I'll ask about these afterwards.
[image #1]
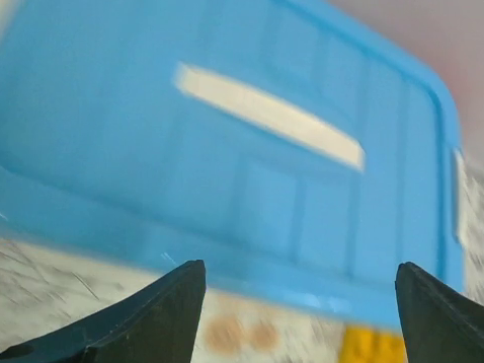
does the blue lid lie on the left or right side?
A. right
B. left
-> B
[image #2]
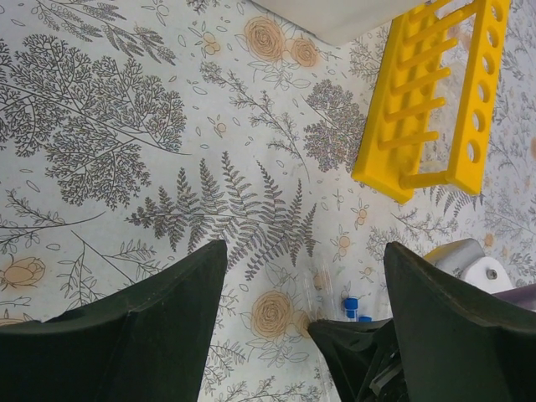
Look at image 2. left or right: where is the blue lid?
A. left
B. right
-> B
